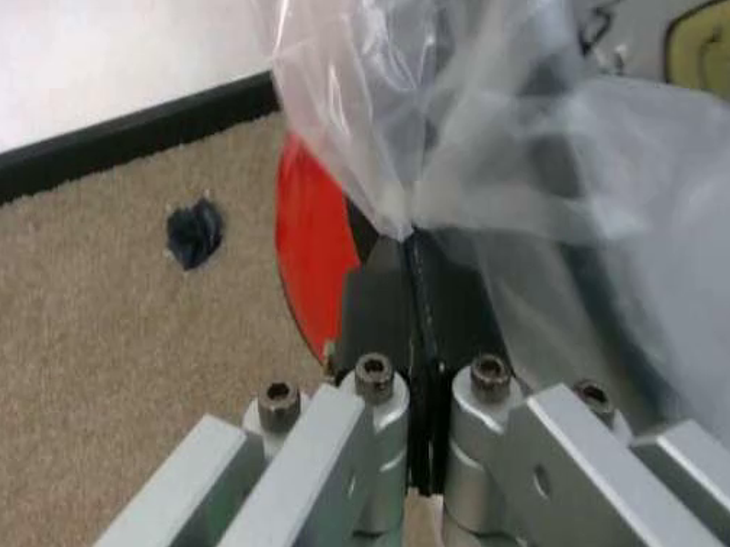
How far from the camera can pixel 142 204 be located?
493mm

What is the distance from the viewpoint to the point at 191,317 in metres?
0.466

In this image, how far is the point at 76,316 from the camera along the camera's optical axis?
1.465 ft

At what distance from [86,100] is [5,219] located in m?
0.130

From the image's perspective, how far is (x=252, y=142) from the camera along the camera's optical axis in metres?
0.539

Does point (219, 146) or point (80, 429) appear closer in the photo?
point (80, 429)

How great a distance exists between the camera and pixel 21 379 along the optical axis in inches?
16.59

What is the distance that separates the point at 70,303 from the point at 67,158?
0.357 feet

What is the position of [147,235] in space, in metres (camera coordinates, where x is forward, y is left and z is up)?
(0.484, 0.227, 0.030)

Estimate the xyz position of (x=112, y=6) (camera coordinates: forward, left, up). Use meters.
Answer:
(0.377, 0.208, 0.165)

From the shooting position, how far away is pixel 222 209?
0.508m

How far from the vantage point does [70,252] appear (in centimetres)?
46.4

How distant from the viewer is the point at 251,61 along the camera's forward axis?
0.491 m

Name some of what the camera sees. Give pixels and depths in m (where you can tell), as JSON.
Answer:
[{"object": "bag", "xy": [597, 164]}, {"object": "dark scrap", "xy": [194, 233], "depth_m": 0.489}]

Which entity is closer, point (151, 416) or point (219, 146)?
point (151, 416)

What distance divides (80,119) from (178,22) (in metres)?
0.124

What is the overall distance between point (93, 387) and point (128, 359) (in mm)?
33
